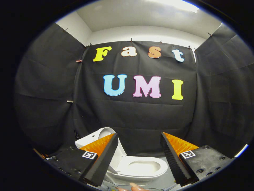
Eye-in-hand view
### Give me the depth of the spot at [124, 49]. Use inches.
~52.9 in

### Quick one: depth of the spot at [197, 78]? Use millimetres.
~975 mm

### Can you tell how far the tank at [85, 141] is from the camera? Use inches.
~16.2 in

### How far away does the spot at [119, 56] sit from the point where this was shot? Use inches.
~51.3 in

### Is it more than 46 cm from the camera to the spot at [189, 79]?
yes

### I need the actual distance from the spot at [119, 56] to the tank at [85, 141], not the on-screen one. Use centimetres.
~138.1 cm

